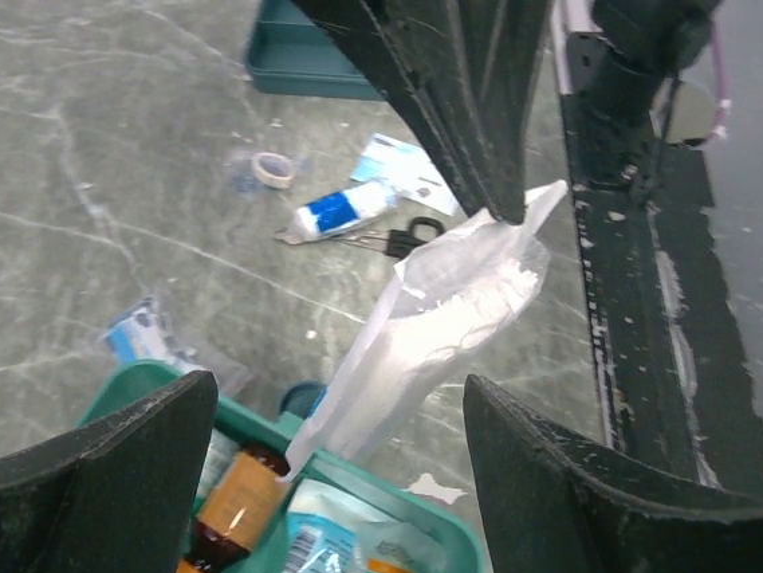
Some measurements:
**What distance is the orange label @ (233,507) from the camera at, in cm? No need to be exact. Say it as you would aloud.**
Thirty-three centimetres

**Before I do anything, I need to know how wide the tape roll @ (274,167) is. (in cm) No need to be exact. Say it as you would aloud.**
Four centimetres

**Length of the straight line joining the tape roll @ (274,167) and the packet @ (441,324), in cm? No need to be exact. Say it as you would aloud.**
Thirty-eight centimetres

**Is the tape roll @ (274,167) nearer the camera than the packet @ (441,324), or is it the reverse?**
The packet

